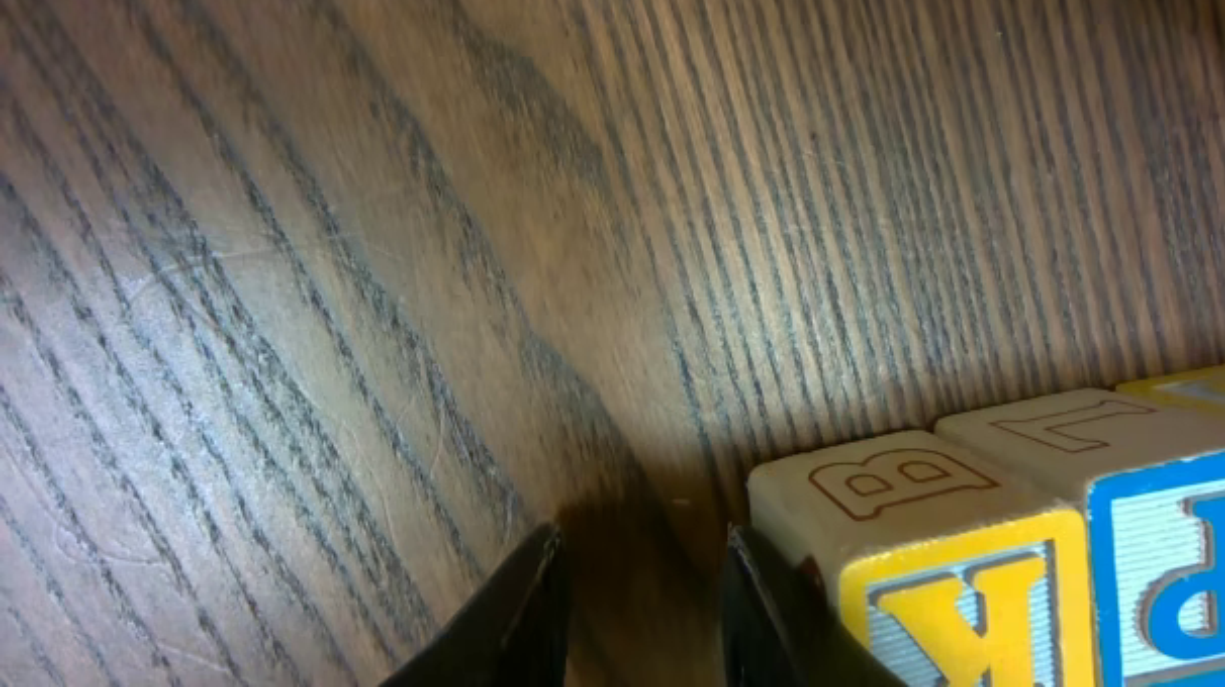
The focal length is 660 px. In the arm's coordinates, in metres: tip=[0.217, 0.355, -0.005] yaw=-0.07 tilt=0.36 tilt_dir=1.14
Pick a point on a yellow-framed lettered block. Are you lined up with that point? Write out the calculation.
Yellow-framed lettered block: pixel (940, 546)
Spot straight below the gripper: (636, 547)
Gap right in the picture ≈ 0.030 m
Gap up in the picture ≈ 0.012 m
Picture right, in the arm's axes = (cos(yaw), sin(yaw)) = (cos(-0.07), sin(-0.07)) = (0.998, -0.070)
Picture up, in the arm's axes = (-sin(yaw), cos(yaw)) = (0.070, 0.998)
Move = gap right × picture right + gap up × picture up = 0.030 × (0.998, -0.070) + 0.012 × (0.070, 0.998) = (0.031, 0.010) m
Goal = tip + move = (0.217, 0.355) + (0.031, 0.010) = (0.248, 0.365) m
Distance to move = √(0.031² + 0.010²) = 0.033 m
Lined up (within 0.02 m)? 0.033 ≥ 0.02, so no
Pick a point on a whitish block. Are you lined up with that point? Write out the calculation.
Whitish block: pixel (1175, 473)
Spot straight below the gripper: (636, 547)
Gap right in the picture ≈ 0.059 m
Gap up in the picture ≈ 0.019 m
Picture right, in the arm's axes = (cos(yaw), sin(yaw)) = (cos(-0.07), sin(-0.07)) = (0.998, -0.070)
Picture up, in the arm's axes = (-sin(yaw), cos(yaw)) = (0.070, 0.998)
Move = gap right × picture right + gap up × picture up = 0.059 × (0.998, -0.070) + 0.019 × (0.070, 0.998) = (0.060, 0.015) m
Goal = tip + move = (0.217, 0.355) + (0.060, 0.015) = (0.277, 0.370) m
Distance to move = √(0.060² + 0.015²) = 0.062 m
Lined up (within 0.02 m)? 0.062 ≥ 0.02, so no
